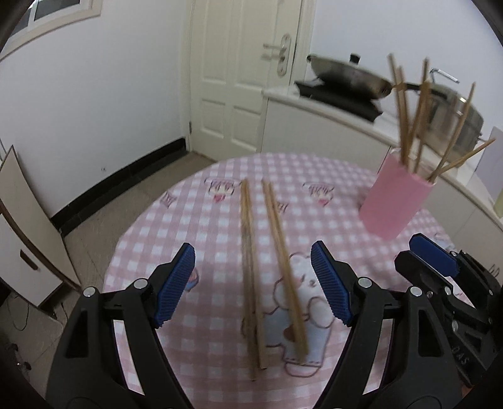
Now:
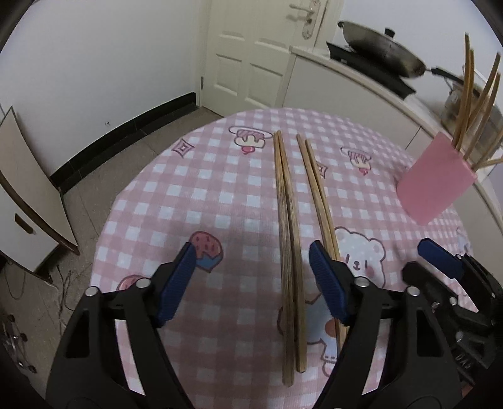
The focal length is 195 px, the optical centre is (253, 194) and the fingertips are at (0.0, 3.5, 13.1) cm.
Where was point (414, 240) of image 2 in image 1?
[377, 255]
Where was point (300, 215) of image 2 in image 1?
[260, 246]
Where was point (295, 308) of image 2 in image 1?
[255, 318]
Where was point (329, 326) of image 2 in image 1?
[287, 333]
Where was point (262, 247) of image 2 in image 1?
[228, 273]
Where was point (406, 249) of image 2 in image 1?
[368, 264]
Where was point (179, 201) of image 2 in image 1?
[166, 241]
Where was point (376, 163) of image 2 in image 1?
[338, 192]
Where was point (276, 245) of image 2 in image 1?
[239, 271]
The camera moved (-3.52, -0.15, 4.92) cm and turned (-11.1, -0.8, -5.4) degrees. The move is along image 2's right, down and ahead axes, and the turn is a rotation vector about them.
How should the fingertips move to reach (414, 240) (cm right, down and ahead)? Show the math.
Match in image 1: (377, 255)
Lens distortion: too large to triangulate
Depth ≈ 17.3 cm
Right of the camera ≈ 19.7 cm
Down from the camera ≈ 5.7 cm
From the fingertips = (right, down, depth) - fingertips = (19.7, 5.7, 17.3) - (0.0, 3.5, 13.1) = (19.7, 2.2, 4.2) cm
Would the fingertips close on that exact spot? no
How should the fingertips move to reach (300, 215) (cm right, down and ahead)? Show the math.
Match in image 1: (260, 246)
Lens distortion: small
With the camera's turn undone = (260, 246) rotated by (11.1, 0.8, 5.4) degrees = (259, 208)
Shift in x = 259 - 300 = -41 px
Pixels from centre = 259 - 253 = 6 px
Depth = (focal length * move right - pixels from centre * move ahead) / shift = (195 * (-3.52) - 6 * 4.92) / (-41) = (-686.4 - 29.52) / (-41) = -715.92 / (-41) = 17.5 cm
Right of the camera = (x - centre x) * depth / focal length = (300 - 253) * 17.5 / 195 = 4.2 cm
Down from the camera = (y - centre y) * depth / focal length = (215 - 194) * 17.5 / 195 = 1.9 cm
From the fingertips = (right, down, depth) - fingertips = (4.2, 1.9, 17.5) - (0.0, 3.5, 13.1) = (4.2, -1.6, 4.4) cm
Would the fingertips close on that exact spot? no
